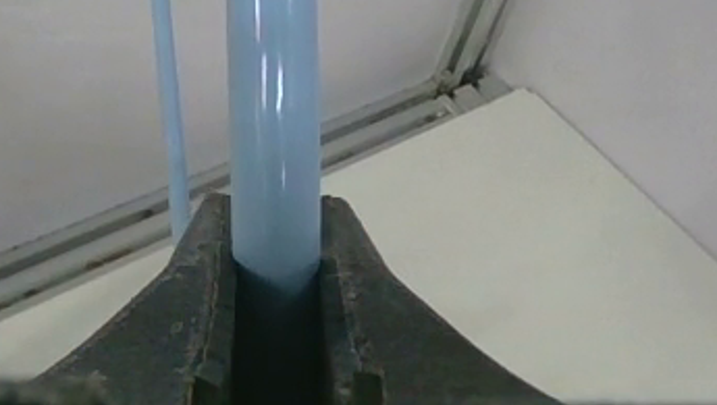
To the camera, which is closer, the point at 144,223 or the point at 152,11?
the point at 152,11

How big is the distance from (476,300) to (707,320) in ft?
0.558

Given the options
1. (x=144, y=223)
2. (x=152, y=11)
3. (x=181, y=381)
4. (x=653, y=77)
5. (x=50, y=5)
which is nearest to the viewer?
(x=181, y=381)

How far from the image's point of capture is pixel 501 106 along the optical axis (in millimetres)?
759

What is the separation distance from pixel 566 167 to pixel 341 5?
0.226 m

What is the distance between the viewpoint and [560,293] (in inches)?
25.44

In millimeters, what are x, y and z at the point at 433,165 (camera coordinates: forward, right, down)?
(700, 56, -30)

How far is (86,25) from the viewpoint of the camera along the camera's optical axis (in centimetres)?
50.7

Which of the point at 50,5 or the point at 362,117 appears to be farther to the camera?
the point at 362,117

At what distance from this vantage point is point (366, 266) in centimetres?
11.1

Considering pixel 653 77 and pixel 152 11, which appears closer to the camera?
pixel 152 11

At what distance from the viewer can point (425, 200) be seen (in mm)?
675

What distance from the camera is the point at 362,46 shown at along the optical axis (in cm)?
70.3

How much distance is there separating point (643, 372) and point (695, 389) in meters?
0.035

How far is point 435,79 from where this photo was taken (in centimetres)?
79.4

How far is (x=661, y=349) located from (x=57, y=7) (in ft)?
1.484

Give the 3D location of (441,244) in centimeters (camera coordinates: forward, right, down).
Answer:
(65.2, 5.8, 2.8)

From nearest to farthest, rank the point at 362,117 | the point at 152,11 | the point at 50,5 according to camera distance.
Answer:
the point at 50,5, the point at 152,11, the point at 362,117

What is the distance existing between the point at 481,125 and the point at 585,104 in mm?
87

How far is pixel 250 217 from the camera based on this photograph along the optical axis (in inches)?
4.16

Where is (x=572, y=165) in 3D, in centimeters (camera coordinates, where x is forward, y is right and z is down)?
(73.3, 17.0, -3.2)

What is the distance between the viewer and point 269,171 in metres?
0.104

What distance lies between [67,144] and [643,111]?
42.9 cm
